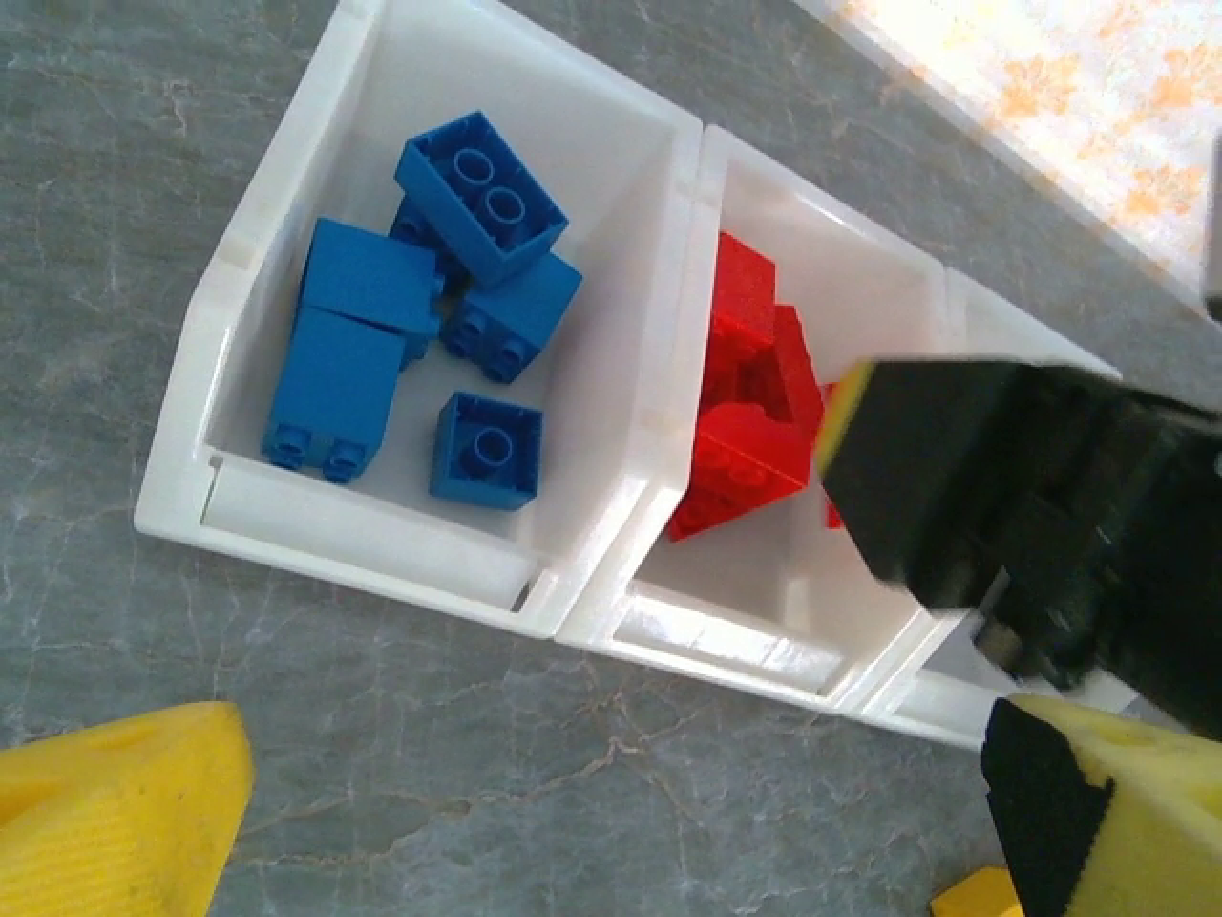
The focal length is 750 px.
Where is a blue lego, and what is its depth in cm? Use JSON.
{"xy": [489, 440], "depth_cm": 25.5}
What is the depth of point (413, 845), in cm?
22.3
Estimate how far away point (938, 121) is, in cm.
51.1
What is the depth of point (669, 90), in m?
0.387
